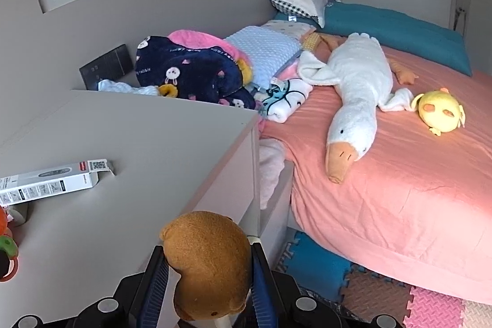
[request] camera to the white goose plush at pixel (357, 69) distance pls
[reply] 0.798 m
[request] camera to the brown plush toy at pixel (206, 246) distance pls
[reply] 0.102 m
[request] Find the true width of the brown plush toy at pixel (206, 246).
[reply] 0.031 m
